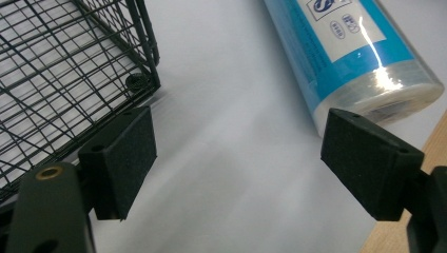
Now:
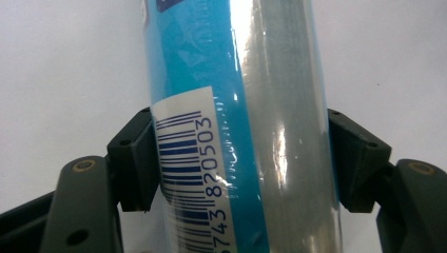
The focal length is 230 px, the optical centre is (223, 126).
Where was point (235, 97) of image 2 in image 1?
out of view
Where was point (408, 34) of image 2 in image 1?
out of view
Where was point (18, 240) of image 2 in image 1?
out of view
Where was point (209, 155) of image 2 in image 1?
out of view
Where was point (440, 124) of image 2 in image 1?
out of view
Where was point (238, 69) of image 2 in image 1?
out of view
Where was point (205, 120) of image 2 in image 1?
out of view
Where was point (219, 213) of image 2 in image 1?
out of view
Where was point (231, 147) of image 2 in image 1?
out of view
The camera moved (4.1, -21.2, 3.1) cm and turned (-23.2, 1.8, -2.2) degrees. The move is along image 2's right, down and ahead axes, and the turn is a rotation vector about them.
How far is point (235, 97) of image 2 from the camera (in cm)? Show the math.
Match in image 1: out of view, so can't triangulate
Depth ≈ 6.2 cm
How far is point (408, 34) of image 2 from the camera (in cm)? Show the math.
Match in image 1: out of view, so can't triangulate
Depth ≈ 12.5 cm
